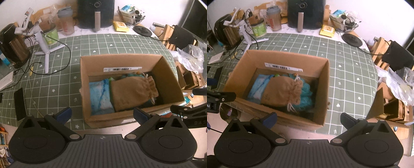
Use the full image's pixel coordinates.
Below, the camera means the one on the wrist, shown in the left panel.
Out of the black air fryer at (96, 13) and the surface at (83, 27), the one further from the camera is the surface at (83, 27).
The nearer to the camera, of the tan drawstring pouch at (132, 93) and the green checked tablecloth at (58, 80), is the tan drawstring pouch.
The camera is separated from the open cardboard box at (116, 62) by 26.7 cm.
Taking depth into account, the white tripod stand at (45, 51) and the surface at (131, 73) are 42.5 cm apart.
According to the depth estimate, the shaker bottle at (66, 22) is 43.5 cm from the camera.
